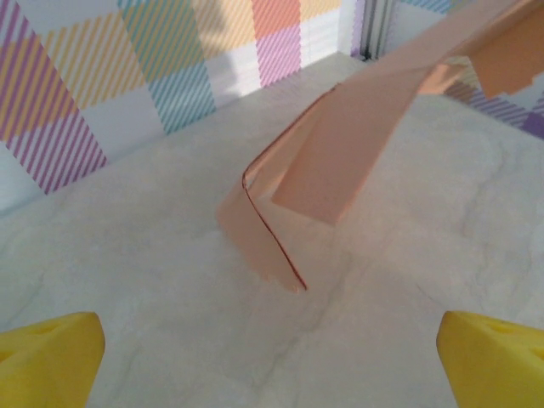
The camera is separated from the spot at pixel [290, 253] by 34.0 centimeters.
The camera is separated from the spot at pixel [200, 286] by 32.3 centimeters.
The camera is separated from the spot at pixel [165, 343] by 28.9 centimeters.
The camera is separated from the spot at pixel [83, 380] by 8.5 centimeters.
The camera is separated from the spot at pixel [432, 140] by 43.9 centimeters.
The camera is separated from the spot at pixel [362, 60] by 63.4 centimeters.
